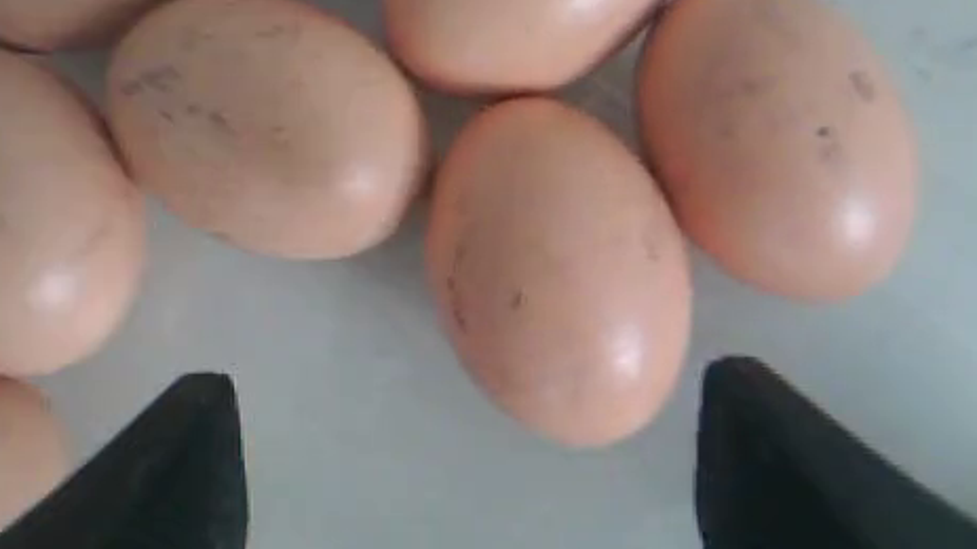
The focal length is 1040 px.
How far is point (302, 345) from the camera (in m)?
0.205
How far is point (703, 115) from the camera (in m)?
0.169
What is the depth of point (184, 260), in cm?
20.6
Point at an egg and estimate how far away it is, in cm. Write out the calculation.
Location: (779, 140)
Edges: (668, 192), (894, 83)
Size in the image = sqrt((894 - 668)^2 + (192 - 83)^2) = 251 px
True size: about 4.2 cm
Distance from the camera = focal length * true size / size in the image = 1040 * 4.2 / 251 = 17.4 cm
